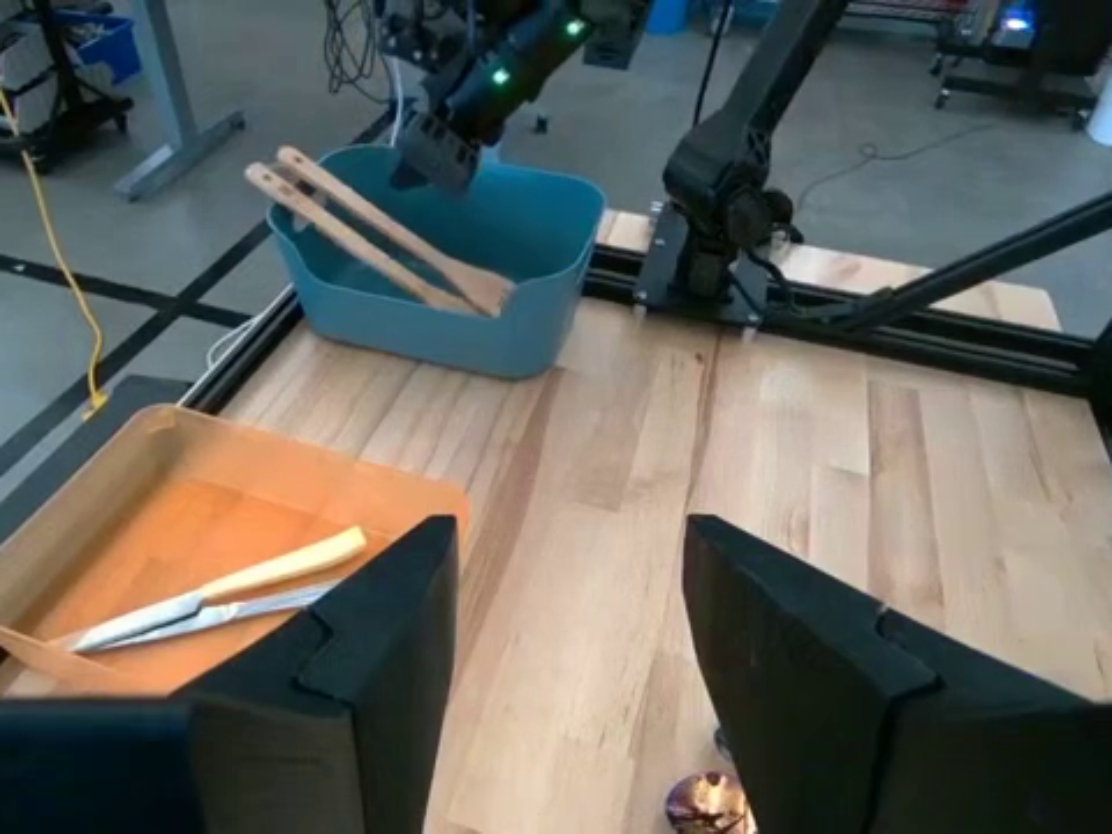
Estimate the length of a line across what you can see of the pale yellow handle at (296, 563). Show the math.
True span ≈ 11.0 cm
Edge pixels: (205, 599), (365, 537)
Apparent span = √((365 - 205)² + (599 - 537)²) = 172 px
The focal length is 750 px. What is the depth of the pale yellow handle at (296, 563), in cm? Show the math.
Depth = focal length × true span / apparent span = 750 × 11.0 / 172 = 48.0 cm
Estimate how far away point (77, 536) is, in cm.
50.0
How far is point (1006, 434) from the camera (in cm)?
64.4
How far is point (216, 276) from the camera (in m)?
2.259
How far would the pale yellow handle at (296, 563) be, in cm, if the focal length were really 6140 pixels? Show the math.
Depth = focal length × true span / apparent span = 6140 × 11.0 / 172 = 392.7 cm
